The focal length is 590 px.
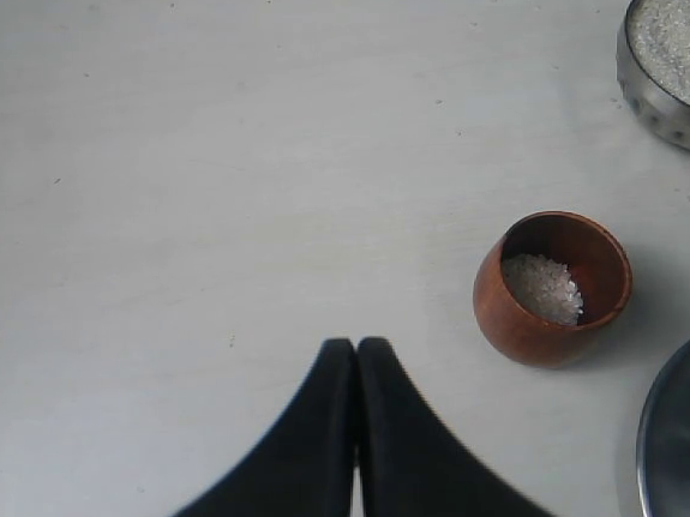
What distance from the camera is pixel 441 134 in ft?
1.430

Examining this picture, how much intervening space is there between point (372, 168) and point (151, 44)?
0.721 feet

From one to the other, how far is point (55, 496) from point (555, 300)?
30.5 cm

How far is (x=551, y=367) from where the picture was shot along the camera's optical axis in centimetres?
35.9

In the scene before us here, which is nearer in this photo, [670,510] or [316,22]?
[670,510]

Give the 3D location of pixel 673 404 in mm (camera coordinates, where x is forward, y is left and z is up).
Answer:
(333, -181, -80)

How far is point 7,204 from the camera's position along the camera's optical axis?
1.387 feet

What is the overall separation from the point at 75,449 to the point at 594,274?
0.314m

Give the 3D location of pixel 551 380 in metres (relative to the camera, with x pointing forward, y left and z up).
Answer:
(0.357, -0.123, -0.072)

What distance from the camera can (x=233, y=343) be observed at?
0.374m

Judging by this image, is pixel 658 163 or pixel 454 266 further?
pixel 658 163

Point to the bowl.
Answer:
(677, 119)

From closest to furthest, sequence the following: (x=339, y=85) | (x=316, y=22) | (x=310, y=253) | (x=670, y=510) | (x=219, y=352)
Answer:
(x=670, y=510) → (x=219, y=352) → (x=310, y=253) → (x=339, y=85) → (x=316, y=22)

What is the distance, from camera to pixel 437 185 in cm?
41.7

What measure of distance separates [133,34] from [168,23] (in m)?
0.030

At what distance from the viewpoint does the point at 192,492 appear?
340mm

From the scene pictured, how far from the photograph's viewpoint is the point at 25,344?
0.379 m

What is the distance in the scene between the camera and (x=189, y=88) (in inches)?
18.25
